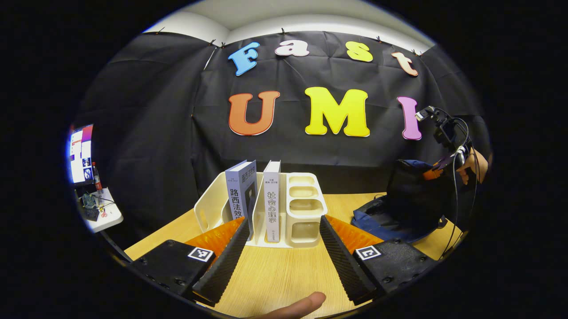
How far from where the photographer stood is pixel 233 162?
76.0cm

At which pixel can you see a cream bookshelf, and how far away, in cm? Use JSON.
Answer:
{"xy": [303, 208], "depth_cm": 35.3}

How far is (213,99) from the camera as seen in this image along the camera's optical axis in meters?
0.723

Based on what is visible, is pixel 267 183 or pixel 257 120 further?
pixel 257 120

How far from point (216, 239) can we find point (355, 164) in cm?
71.4

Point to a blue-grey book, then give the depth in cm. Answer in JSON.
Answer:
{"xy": [242, 195], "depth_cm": 31.7}

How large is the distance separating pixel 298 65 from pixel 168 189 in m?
1.143

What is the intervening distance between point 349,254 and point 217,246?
0.314 feet

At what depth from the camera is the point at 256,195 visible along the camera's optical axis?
1.479 feet

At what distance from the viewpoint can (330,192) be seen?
2.356 ft

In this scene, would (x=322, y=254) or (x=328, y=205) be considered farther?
(x=328, y=205)

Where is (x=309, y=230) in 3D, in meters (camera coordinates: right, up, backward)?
(0.065, -0.192, -0.303)

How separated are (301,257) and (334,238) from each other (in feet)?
0.868

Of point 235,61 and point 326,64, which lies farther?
point 235,61

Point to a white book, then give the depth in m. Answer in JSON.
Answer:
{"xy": [272, 202], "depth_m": 0.317}

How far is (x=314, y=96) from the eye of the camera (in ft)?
2.124

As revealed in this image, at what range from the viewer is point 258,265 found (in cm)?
23.7

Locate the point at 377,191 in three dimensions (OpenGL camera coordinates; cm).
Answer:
(54.8, -19.9, -67.1)

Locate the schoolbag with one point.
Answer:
(408, 195)

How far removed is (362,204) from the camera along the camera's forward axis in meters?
0.556

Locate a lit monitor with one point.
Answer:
(81,153)

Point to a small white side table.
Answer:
(111,221)

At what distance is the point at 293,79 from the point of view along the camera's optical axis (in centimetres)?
65.7
